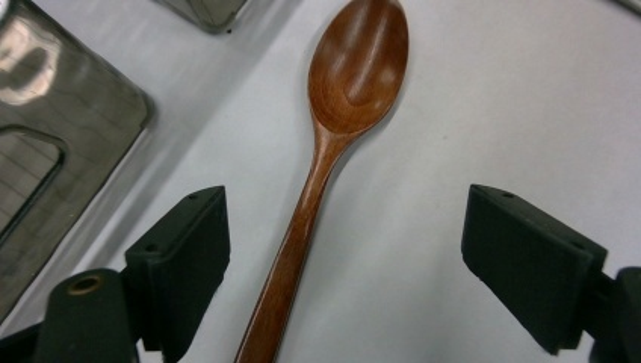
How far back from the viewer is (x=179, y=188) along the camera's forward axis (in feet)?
0.505

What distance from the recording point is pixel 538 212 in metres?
0.079

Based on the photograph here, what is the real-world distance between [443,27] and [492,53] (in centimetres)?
2.7

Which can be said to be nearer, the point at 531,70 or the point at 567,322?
the point at 567,322

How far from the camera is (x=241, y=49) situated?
0.162m

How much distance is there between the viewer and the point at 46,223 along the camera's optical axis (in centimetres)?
13.4

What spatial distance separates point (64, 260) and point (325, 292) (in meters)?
0.121

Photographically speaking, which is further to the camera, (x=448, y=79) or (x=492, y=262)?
(x=448, y=79)

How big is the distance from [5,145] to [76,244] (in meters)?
0.066

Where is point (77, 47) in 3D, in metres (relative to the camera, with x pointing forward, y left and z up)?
(0.106, 0.079, 0.044)

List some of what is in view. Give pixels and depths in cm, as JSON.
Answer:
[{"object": "wooden spoon", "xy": [333, 152], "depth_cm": 14.5}, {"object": "white table", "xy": [490, 99], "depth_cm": 15.5}]

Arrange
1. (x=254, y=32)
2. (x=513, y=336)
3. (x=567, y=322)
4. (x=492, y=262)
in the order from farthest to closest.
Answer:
(x=254, y=32) → (x=513, y=336) → (x=492, y=262) → (x=567, y=322)

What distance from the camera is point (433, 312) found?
0.144 m

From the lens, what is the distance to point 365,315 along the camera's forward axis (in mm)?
144

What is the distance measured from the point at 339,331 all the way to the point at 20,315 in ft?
0.470

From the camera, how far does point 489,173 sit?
0.495 ft

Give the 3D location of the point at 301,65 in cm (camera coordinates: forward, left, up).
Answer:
(16.0, 0.9, 5.7)

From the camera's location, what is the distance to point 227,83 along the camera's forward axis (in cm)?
16.0
